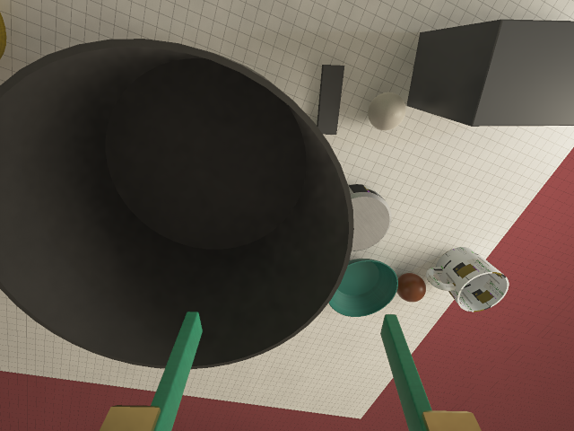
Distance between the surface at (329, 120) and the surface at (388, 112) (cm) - 6 cm
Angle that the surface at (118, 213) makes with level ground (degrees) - 88°
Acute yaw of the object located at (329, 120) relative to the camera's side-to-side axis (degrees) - 87°
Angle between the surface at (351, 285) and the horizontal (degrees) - 0°
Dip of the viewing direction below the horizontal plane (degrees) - 62°
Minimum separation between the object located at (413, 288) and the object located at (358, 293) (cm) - 1 cm
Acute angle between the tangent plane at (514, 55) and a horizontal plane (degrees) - 0°
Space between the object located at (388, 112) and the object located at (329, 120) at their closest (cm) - 3 cm
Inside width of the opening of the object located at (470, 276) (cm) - 7 cm
